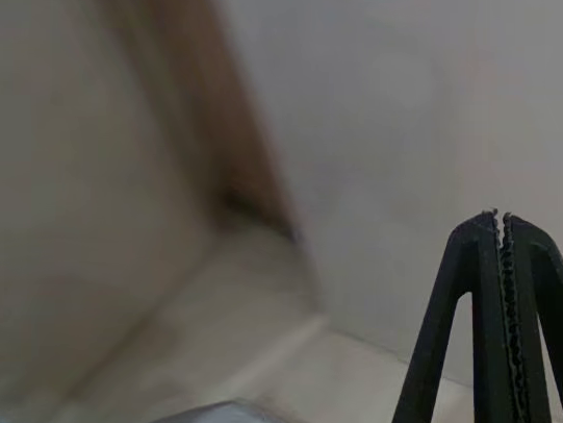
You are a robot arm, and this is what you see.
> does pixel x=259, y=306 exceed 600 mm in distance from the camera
Yes
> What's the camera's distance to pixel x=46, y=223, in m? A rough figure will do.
Estimated at 0.97 m.
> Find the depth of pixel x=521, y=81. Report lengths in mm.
It's 469 mm away.
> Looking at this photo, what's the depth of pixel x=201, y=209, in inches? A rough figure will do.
It's about 47 in away.
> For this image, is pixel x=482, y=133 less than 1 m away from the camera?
Yes
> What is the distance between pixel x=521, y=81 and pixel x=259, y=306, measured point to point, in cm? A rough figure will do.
Estimated: 72 cm.
